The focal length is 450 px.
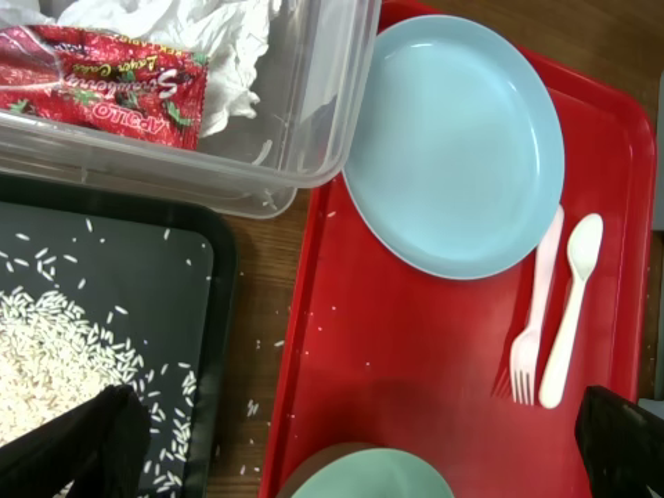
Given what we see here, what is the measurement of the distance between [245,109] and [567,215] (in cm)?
26.6

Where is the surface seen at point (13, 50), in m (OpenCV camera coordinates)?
(-0.145, -0.091, 0.214)

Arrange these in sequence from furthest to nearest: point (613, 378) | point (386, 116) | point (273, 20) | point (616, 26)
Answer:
1. point (616, 26)
2. point (613, 378)
3. point (386, 116)
4. point (273, 20)

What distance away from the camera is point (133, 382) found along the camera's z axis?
0.837 feet

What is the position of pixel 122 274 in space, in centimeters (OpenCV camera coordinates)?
(-11.6, 1.4, 25.8)

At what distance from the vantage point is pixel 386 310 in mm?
304

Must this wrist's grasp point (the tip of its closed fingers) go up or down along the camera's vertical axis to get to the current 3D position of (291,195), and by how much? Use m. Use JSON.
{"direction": "up", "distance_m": 0.067}

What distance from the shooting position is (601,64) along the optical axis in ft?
1.253

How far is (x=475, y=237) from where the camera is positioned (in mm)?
325

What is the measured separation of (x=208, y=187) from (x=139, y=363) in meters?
0.105

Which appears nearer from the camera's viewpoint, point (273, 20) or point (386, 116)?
point (273, 20)

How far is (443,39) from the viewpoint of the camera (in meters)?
0.318

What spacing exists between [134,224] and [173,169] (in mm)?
70

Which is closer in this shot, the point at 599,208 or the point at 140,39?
the point at 140,39

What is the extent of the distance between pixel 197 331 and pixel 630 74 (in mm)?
430

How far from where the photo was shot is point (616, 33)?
39.0 cm

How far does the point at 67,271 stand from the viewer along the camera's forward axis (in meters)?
0.250

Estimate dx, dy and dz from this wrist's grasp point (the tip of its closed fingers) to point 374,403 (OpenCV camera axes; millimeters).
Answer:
(23, 69, 203)

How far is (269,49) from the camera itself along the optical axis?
0.932ft

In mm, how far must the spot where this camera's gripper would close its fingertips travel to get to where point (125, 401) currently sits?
46

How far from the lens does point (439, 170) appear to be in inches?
12.58

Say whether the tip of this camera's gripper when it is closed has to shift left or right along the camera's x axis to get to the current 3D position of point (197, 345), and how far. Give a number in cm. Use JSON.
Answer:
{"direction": "left", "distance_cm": 8.4}

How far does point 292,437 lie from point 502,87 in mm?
291

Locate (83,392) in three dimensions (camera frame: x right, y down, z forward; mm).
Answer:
(-132, 76, 247)

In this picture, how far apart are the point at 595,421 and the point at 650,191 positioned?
1.228ft

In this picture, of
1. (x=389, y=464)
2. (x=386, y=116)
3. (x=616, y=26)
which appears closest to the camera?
(x=389, y=464)
